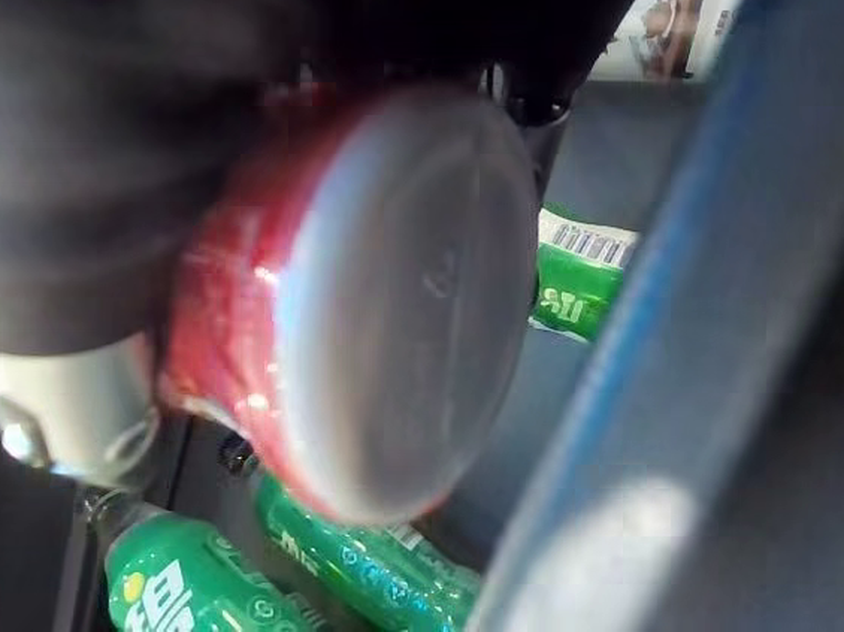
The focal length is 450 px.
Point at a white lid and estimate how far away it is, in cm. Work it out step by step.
Location: (405, 289)
Opposite edges: (363, 521), (442, 88)
Span in the image = sqrt((442 - 363)**2 + (521 - 88)**2) = 440 px
Real span ~ 6.3 cm
Depth = focal length * real span / span in the image = 450 * 6.3 / 440 = 6.4 cm
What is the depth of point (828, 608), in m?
0.048
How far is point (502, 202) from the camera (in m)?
0.069
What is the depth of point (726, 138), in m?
0.050
